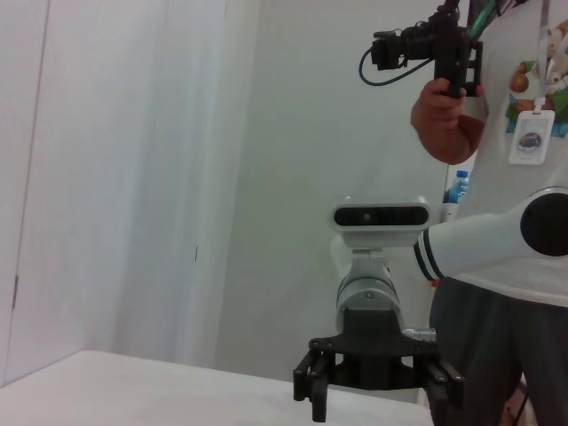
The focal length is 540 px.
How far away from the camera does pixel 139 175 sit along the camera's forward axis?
98.6 cm

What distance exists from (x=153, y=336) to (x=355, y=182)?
0.82 meters

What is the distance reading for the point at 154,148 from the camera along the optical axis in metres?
1.03

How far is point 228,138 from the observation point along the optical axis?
1.50m

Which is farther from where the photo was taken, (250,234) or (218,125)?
(250,234)

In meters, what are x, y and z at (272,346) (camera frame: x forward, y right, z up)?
(1.632, -0.016, -0.396)

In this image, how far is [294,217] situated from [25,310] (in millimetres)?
1045

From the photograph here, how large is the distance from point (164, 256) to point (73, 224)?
38.4 cm

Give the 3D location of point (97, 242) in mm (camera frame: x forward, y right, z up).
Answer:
(867, -289, -44)

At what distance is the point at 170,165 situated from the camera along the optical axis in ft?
3.69

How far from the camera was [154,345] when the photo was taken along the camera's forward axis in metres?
1.18

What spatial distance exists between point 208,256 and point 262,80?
62.6 centimetres

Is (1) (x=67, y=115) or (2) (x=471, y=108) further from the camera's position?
(2) (x=471, y=108)

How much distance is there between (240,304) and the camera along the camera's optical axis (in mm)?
1657

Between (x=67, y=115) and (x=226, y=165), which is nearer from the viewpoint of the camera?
(x=67, y=115)

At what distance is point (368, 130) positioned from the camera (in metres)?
1.72

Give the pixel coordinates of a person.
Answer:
[506,132]

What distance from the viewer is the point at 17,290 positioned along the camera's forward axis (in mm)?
690
